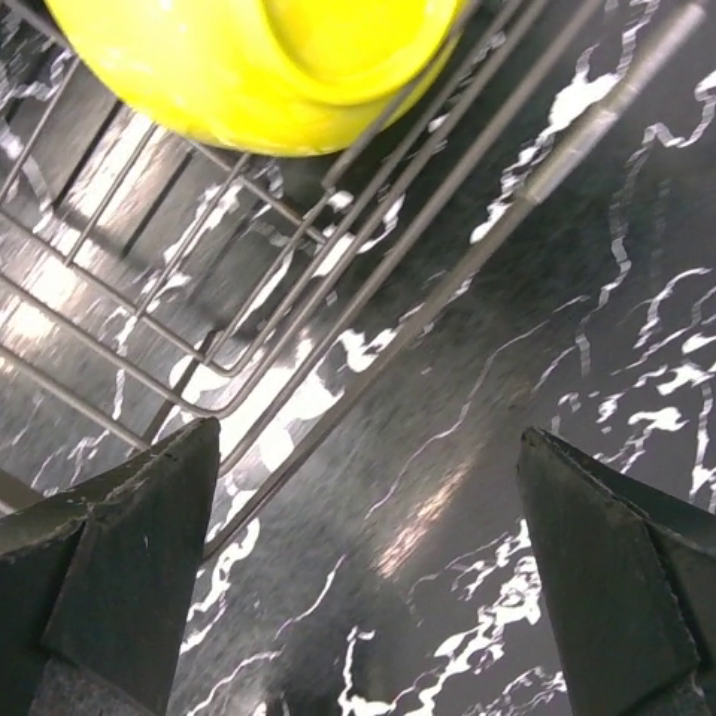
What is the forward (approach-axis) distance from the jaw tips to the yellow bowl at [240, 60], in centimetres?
4.6 centimetres.
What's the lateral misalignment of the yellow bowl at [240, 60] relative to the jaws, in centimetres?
Left 2.6 centimetres.
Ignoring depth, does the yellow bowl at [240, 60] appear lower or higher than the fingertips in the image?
Higher.
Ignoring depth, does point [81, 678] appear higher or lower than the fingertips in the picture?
Lower.
